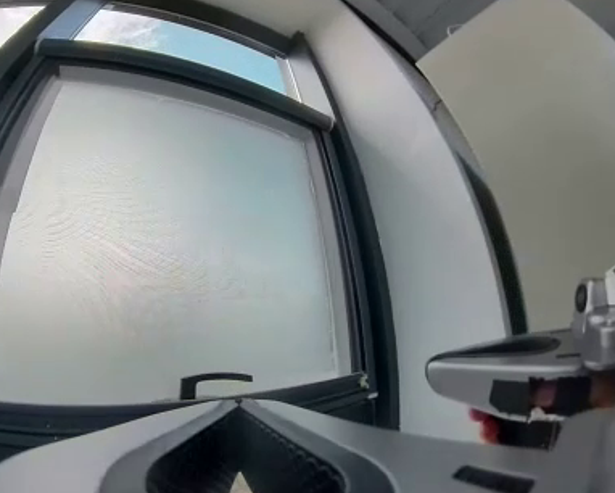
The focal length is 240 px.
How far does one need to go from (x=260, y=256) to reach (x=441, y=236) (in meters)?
0.399

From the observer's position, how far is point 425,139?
0.584 meters

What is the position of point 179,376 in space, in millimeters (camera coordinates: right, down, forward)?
(-208, 219, 332)

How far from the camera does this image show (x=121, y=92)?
18.22 inches

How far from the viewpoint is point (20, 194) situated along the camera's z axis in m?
0.248

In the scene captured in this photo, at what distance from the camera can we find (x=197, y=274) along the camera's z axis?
42.5cm

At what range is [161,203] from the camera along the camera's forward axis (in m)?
0.431

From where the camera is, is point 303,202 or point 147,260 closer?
point 147,260

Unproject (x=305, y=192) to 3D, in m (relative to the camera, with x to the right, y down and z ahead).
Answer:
(-0.004, -0.157, 0.725)

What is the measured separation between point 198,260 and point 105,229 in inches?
7.40

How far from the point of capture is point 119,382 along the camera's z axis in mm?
266

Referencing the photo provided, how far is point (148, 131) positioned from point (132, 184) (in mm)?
165

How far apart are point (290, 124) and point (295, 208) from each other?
0.937 feet

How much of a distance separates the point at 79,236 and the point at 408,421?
78.8 cm

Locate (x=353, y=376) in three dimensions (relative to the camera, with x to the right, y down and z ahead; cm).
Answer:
(11.4, 28.3, 50.8)

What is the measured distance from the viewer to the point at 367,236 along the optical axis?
2.126ft

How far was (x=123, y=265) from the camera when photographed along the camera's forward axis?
340mm

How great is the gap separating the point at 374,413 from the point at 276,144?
777mm

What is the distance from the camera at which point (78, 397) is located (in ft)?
0.702

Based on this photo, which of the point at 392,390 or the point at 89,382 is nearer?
the point at 89,382

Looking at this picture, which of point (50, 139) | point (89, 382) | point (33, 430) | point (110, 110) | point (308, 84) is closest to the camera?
point (33, 430)

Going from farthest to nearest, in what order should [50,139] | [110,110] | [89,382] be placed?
1. [110,110]
2. [50,139]
3. [89,382]
